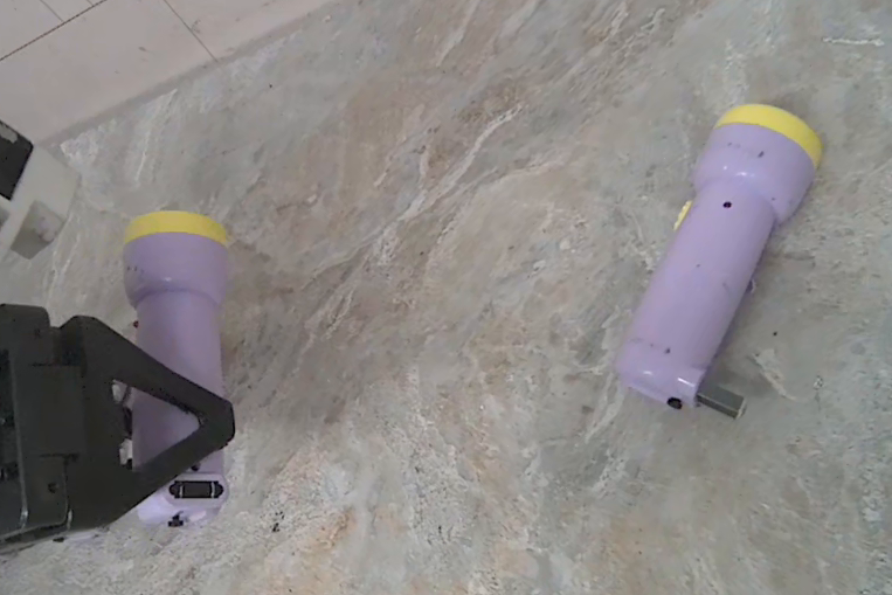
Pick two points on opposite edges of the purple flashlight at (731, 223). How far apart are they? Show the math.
Physical size ≈ 12.7 cm
Endpoints: (672, 406), (769, 106)
Size in the image = √((769 − 672)² + (406 − 106)²) = 315 px
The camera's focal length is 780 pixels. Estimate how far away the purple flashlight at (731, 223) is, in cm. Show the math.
Distance = focal length × physical size / size in the image = 780 × 12.7 / 315 = 31.4 cm
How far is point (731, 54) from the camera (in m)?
0.414
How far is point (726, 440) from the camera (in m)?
0.332
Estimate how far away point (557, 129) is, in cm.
45.3
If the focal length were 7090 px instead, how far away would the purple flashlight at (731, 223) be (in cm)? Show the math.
Distance = focal length × physical size / size in the image = 7090 × 12.7 / 315 = 285.9 cm
